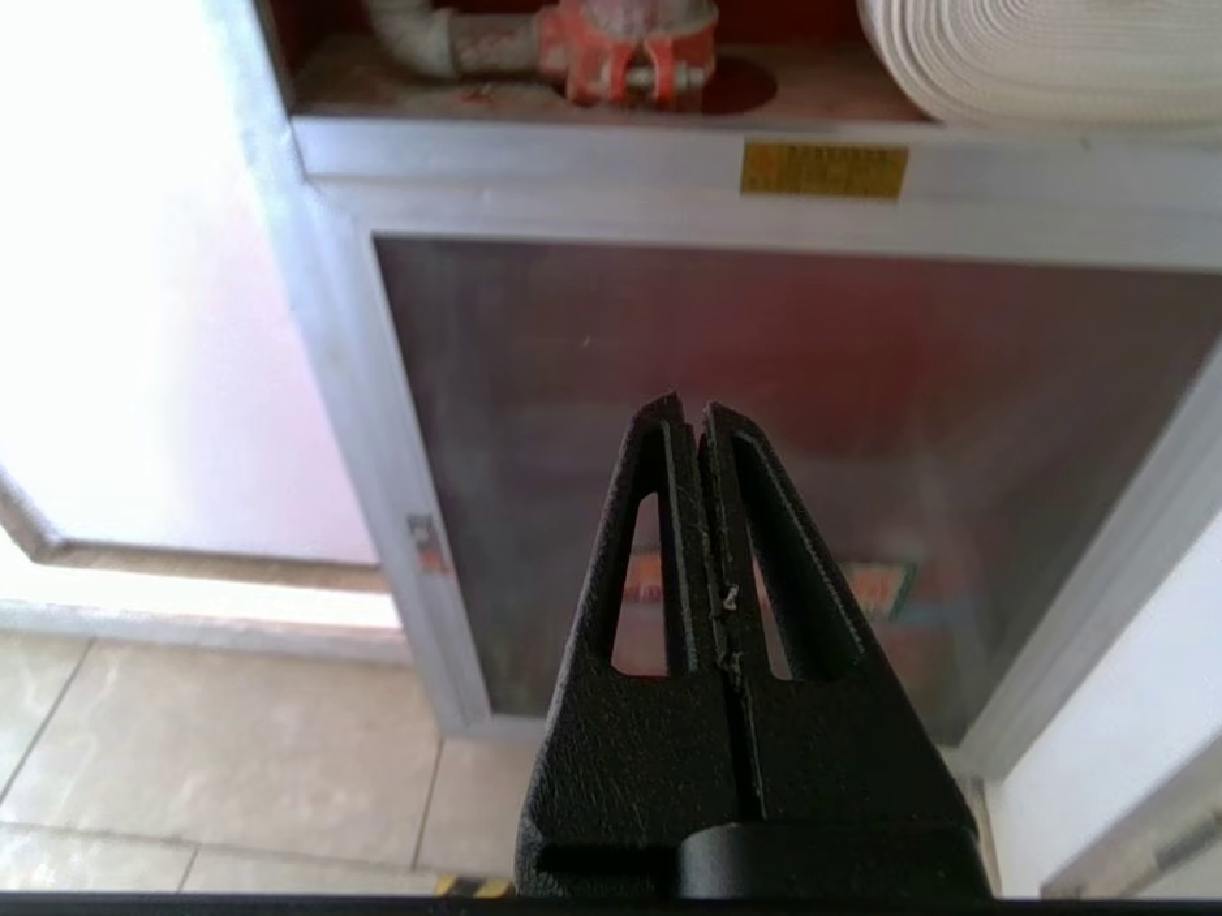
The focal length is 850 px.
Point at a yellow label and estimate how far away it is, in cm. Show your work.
Location: (853, 171)
Edges: (743, 166), (905, 173)
Apparent size = sqrt((905 - 743)^2 + (173 - 166)^2) = 162 px
True size: about 9.1 cm
Distance from the camera = focal length * true size / apparent size = 850 * 9.1 / 162 = 47.7 cm
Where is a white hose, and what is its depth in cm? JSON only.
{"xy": [1195, 57], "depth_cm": 45.6}
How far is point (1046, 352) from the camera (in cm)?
56.5
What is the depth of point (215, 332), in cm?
90.6
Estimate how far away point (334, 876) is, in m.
1.105
